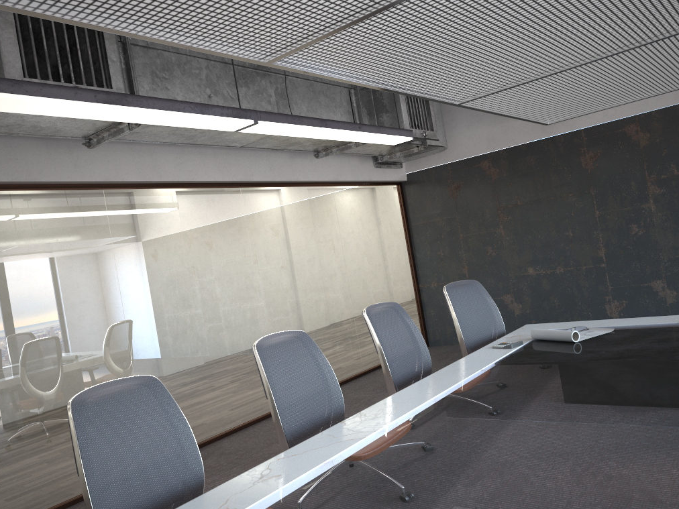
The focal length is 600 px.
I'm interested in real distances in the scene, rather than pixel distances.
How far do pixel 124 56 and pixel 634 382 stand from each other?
3658 millimetres

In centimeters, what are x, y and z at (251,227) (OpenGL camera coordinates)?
(-93, 29, -628)

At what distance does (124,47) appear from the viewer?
405 centimetres

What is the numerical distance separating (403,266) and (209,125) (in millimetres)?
5161

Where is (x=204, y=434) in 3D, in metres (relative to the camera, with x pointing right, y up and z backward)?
(-1.24, -1.66, -5.48)

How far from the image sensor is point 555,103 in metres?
4.16

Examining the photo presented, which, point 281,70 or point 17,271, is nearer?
point 17,271

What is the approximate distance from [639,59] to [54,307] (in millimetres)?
4318

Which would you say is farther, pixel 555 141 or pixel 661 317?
pixel 555 141

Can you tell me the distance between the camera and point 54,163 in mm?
4582

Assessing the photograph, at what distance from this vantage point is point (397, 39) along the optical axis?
7.69 feet

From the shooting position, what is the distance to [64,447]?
4.48 meters

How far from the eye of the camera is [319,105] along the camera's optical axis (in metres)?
5.72

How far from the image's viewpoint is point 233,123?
3.76 meters

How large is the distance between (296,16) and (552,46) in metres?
1.42

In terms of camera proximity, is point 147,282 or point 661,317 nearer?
point 661,317

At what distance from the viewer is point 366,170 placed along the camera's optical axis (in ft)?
25.8

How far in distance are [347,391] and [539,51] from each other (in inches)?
183

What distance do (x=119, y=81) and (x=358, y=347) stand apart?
4.69 metres

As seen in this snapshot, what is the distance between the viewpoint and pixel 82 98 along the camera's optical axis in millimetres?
2937

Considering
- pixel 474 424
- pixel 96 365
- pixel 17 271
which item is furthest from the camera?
pixel 96 365

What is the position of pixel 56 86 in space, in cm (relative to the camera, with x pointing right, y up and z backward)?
(-135, 80, -284)

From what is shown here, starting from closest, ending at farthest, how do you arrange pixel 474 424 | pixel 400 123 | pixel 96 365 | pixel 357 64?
pixel 474 424, pixel 357 64, pixel 96 365, pixel 400 123
